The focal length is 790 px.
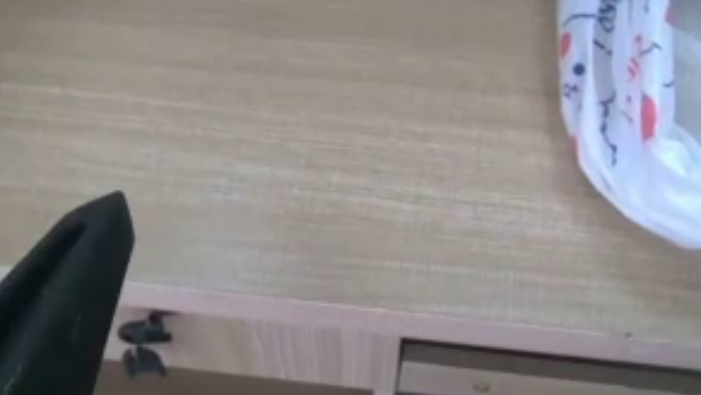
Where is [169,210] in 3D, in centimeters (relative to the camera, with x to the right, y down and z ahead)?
(-10.7, 0.8, 46.0)

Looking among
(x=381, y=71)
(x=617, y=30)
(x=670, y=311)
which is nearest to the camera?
(x=670, y=311)

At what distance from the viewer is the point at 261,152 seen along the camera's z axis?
0.487m

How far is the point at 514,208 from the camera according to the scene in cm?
46.8

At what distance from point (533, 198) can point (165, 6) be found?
29.1 cm

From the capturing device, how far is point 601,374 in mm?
507

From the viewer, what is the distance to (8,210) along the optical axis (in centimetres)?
45.8

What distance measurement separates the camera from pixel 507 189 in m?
0.476

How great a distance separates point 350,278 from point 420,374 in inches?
4.96

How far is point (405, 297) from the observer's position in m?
0.432

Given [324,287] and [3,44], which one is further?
[3,44]

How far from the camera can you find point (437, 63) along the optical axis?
1.754 ft

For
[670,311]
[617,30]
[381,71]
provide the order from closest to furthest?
[670,311] → [617,30] → [381,71]

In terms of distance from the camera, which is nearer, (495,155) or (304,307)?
(304,307)

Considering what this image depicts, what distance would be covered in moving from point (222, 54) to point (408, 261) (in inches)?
7.87

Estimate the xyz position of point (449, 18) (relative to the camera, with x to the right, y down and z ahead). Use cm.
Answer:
(6.9, -12.7, 56.2)

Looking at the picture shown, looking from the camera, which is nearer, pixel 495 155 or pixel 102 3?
pixel 495 155

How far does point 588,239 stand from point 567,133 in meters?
0.079

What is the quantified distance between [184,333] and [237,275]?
83 millimetres

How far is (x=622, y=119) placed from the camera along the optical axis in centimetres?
44.9

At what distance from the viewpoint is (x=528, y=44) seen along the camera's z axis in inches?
21.61

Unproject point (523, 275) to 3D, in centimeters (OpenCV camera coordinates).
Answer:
(9.8, 4.5, 44.2)
